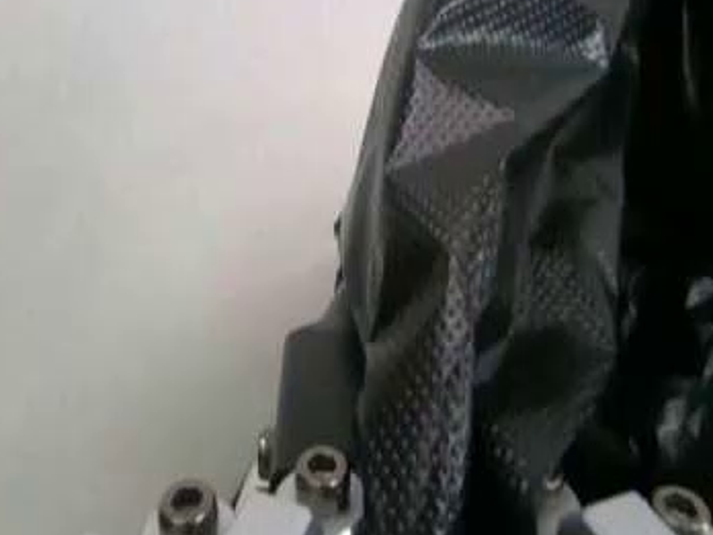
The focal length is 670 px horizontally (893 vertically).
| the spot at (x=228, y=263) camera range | 40 centimeters |
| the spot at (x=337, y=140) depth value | 39 centimeters |
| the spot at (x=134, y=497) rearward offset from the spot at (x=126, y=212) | 6 centimeters |
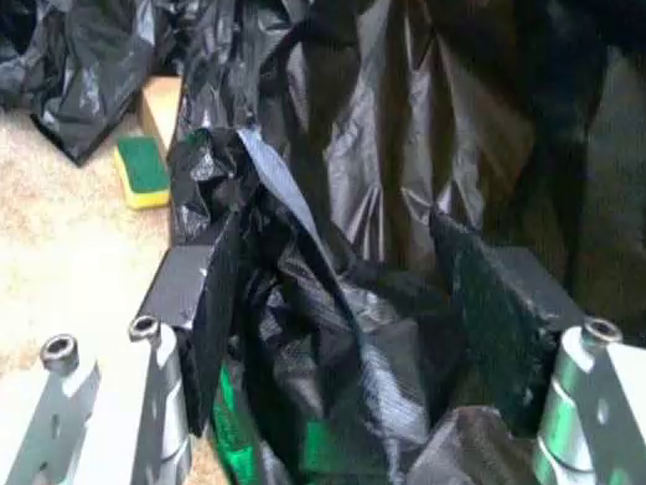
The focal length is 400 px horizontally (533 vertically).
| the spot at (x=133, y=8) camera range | 69 centimeters |
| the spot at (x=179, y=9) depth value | 78 centimeters |
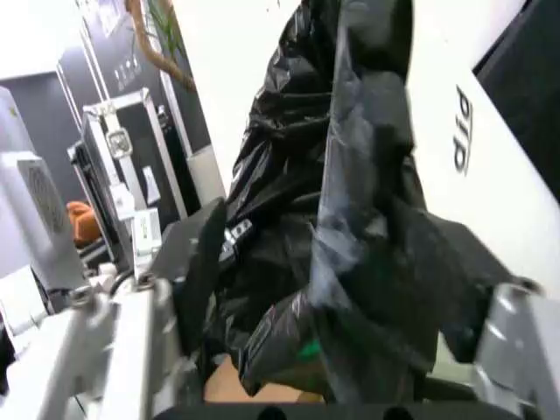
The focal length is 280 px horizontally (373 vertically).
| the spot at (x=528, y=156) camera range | 36 centimeters |
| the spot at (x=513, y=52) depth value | 35 centimeters |
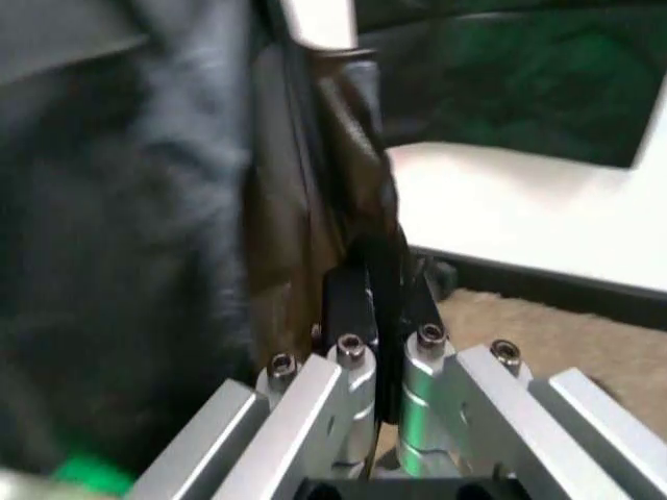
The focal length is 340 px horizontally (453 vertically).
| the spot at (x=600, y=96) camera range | 33 centimeters |
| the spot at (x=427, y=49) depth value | 37 centimeters |
